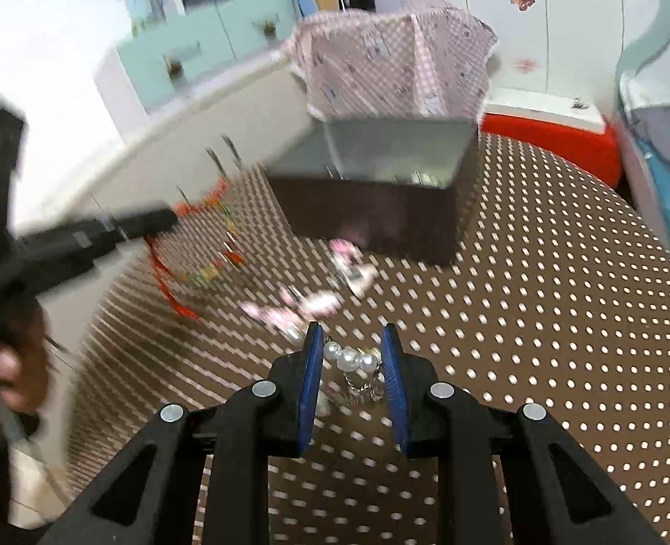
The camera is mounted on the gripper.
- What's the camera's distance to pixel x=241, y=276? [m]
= 0.242
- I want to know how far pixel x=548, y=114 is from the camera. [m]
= 0.906
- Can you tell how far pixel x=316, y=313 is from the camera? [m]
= 0.197
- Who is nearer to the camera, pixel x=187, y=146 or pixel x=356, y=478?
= pixel x=356, y=478
